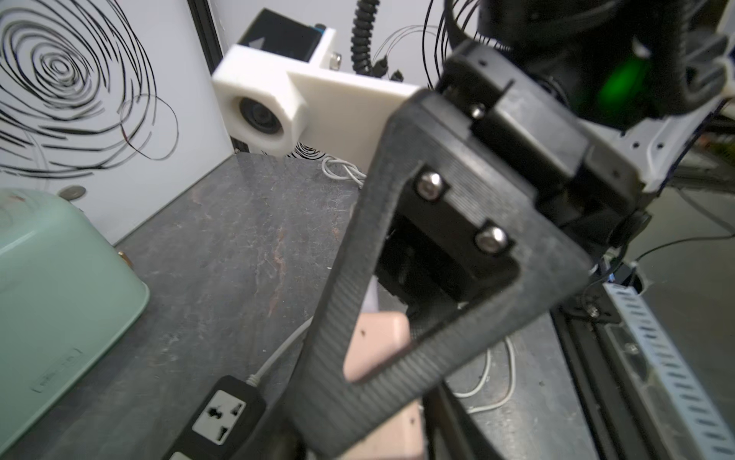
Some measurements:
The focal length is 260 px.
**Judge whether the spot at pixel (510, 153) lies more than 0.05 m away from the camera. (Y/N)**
Y

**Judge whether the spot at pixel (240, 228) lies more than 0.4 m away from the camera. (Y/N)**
Y

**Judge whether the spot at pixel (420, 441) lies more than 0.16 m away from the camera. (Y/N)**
N

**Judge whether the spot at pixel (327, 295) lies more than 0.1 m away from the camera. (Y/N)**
N

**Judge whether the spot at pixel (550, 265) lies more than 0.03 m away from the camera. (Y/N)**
Y

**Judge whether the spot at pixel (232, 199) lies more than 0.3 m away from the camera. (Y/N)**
Y

